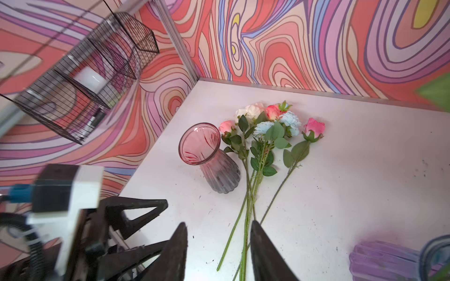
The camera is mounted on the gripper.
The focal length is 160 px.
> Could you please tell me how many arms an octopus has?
Eight arms
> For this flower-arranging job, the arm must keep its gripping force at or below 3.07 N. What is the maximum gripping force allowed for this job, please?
3.07 N
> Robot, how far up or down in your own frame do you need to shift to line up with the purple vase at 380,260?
down by 0.187 m
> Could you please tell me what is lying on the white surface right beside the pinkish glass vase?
A bunch of long-stemmed flowers
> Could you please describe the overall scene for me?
A white tabletop holds a pinkish glass vase with a bunch of pink, white and pale blue flowers beside it. Dark gripper parts show along the bottom and left, and a purple ribbed object sits at the lower right. Behind the table are panels with a colourful swirling pattern, and a black wire basket is at the upper left.
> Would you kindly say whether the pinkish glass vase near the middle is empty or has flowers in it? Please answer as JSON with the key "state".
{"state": "empty"}
